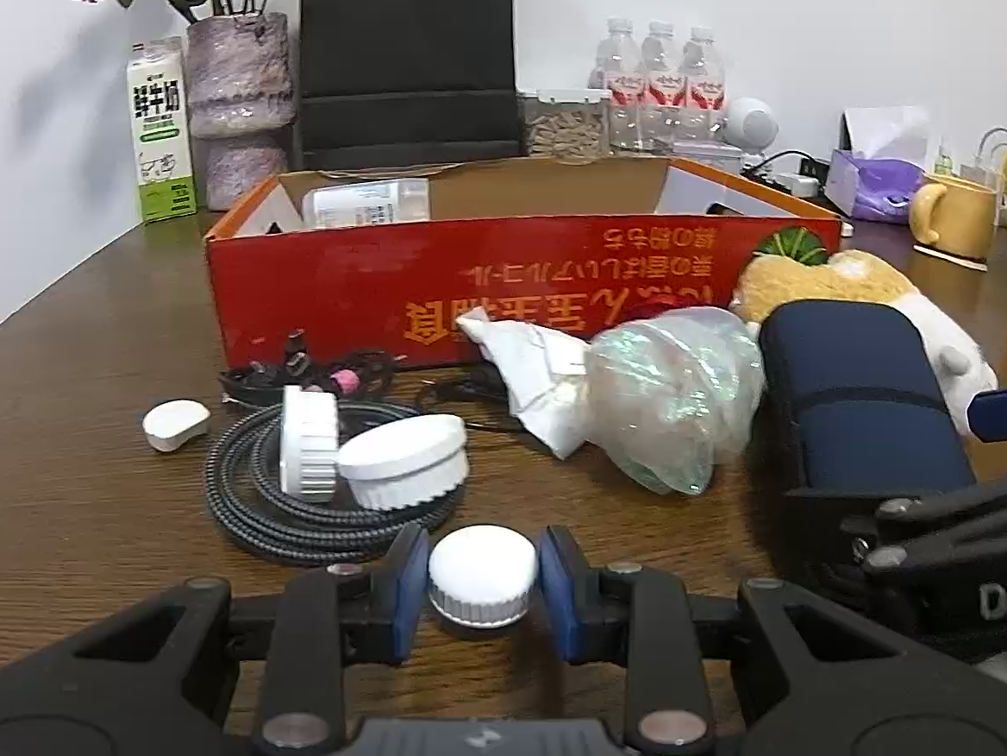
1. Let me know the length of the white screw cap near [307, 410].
3.6 centimetres
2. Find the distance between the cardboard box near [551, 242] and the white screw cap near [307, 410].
14.5 centimetres
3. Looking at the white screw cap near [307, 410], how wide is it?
1.8 centimetres
